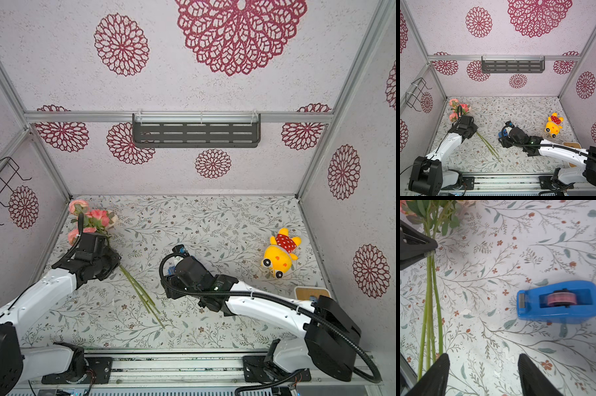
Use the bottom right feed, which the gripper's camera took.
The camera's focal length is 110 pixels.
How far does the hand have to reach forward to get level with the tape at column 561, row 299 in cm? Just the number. 8.6
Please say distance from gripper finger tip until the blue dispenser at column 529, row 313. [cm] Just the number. 13.2
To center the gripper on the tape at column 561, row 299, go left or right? right
